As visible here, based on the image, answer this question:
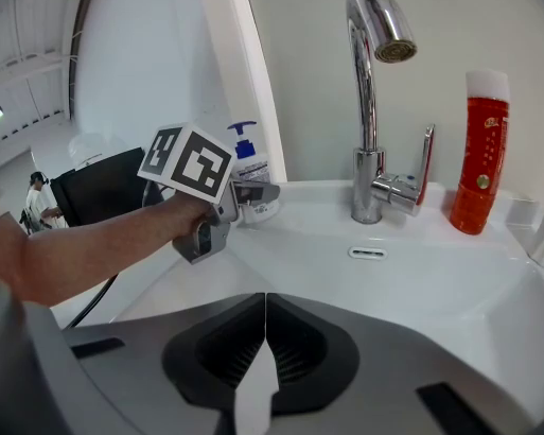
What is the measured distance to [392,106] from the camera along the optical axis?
256 millimetres

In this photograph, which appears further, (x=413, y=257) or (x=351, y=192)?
(x=351, y=192)

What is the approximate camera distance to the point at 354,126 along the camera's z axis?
0.321 metres

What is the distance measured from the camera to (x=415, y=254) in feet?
0.553

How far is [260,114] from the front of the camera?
38.0 centimetres

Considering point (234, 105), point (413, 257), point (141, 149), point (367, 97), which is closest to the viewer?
point (367, 97)

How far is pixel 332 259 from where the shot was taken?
200mm

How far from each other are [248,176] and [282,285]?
16.6cm

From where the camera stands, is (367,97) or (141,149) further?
(141,149)

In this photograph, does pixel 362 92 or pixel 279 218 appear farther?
pixel 279 218

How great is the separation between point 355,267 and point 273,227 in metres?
0.146

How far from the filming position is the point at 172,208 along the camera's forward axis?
0.185 meters

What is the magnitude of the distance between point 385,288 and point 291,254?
0.405 feet

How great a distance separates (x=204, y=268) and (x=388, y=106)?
18.80 inches

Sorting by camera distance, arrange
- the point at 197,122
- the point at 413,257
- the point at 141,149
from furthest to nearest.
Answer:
the point at 141,149 → the point at 197,122 → the point at 413,257

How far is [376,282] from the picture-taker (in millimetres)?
154

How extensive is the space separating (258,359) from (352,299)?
0.356 ft

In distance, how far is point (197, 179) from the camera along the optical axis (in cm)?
14.8

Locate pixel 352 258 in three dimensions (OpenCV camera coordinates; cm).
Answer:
(10.4, 5.4, 19.3)

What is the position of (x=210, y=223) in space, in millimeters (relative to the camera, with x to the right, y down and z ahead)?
(-79, 8, 198)

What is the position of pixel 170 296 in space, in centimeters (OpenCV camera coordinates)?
(-13.5, 10.7, 18.2)

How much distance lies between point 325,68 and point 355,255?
39.9 centimetres

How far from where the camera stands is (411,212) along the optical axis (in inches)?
6.00
